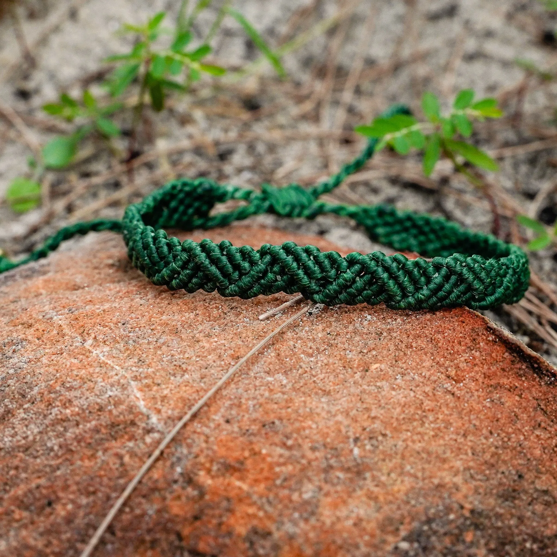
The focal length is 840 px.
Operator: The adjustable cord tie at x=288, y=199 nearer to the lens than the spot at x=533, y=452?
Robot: No
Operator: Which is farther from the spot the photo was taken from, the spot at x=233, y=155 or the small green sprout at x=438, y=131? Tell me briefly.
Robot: I'd go with the spot at x=233, y=155.
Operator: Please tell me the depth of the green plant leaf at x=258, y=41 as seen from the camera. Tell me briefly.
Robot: It's 20.4 cm away.
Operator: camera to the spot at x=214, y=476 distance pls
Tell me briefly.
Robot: Its depth is about 12.6 cm.
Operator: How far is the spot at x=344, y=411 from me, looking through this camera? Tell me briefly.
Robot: I'd estimate 13.2 cm.
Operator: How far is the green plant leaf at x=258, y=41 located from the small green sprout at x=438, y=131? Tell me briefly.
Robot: Straight line: 5.1 cm.
